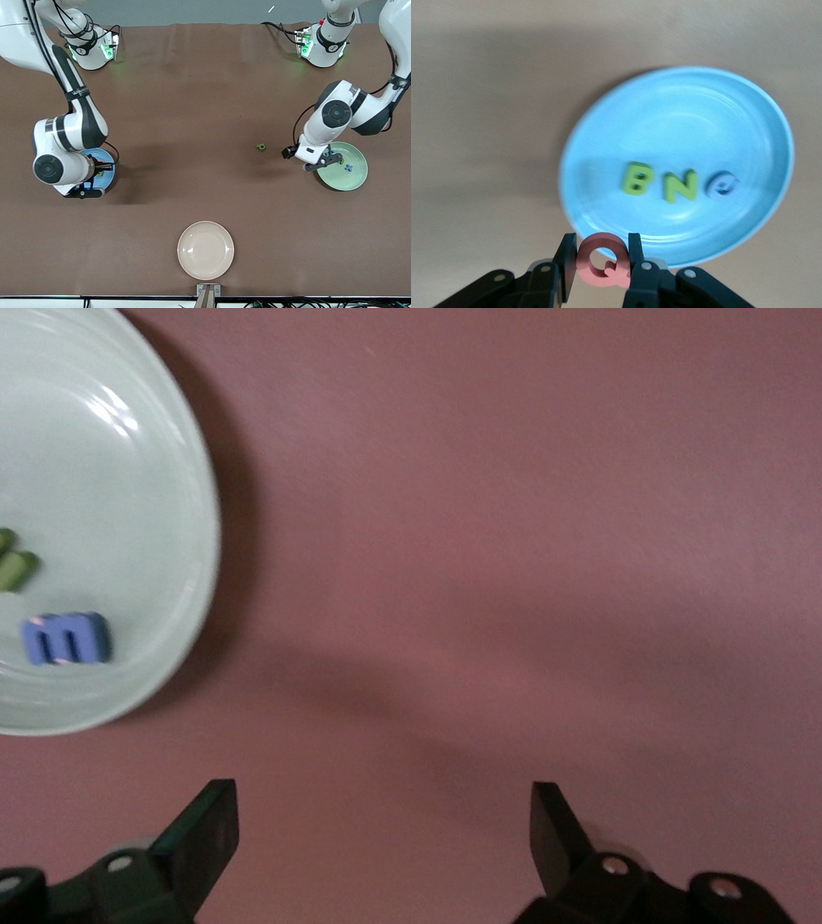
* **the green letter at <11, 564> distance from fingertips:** 20.2 centimeters
